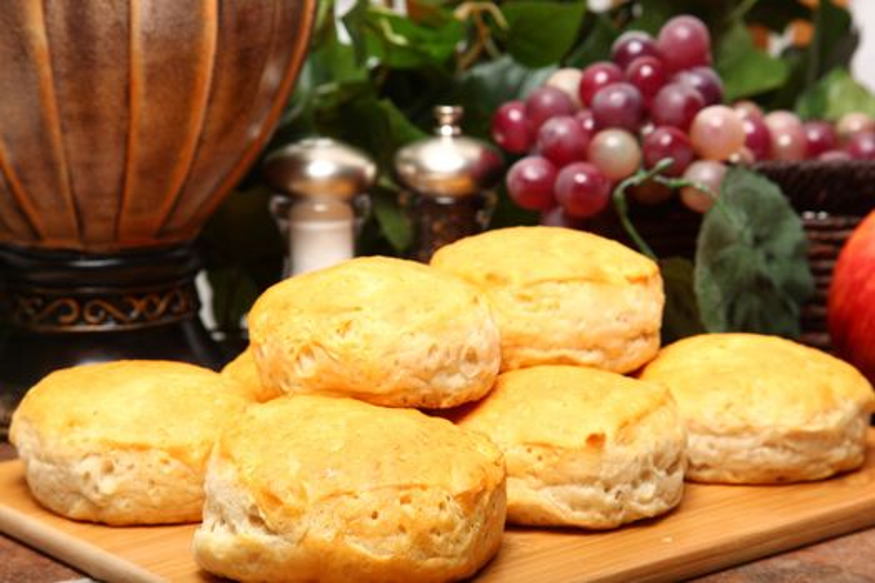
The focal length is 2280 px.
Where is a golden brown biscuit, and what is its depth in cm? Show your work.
Location: (375, 333)
Edges: (249, 323), (499, 343)
Span in the image = sqrt((499 - 249)^2 + (343 - 323)^2) = 251 px
Physical span: about 7.5 cm
Distance = focal length * physical span / span in the image = 2280 * 7.5 / 251 = 68.1 cm
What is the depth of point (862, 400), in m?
0.736
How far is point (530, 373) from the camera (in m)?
0.705
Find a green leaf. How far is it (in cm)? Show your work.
Location: (752, 260)
Edges: (745, 169), (759, 332)
Span in the image = sqrt((759 - 745)^2 + (332 - 169)^2) = 164 px
Physical span: about 6.2 cm
Distance = focal length * physical span / span in the image = 2280 * 6.2 / 164 = 86.2 cm
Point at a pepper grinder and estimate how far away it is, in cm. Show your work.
Location: (447, 184)
Edges: (427, 260), (459, 107)
Span in the image = sqrt((459 - 427)^2 + (260 - 107)^2) = 156 px
Physical span: about 6.4 cm
Distance = focal length * physical span / span in the image = 2280 * 6.4 / 156 = 93.5 cm
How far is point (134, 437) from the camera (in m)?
0.682
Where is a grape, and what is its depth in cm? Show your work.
Location: (532, 184)
Edges: (527, 157), (537, 209)
Span in the image = sqrt((537 - 527)^2 + (209 - 157)^2) = 53 px
Physical span: about 2.1 cm
Distance = focal length * physical span / span in the image = 2280 * 2.1 / 53 = 90.3 cm
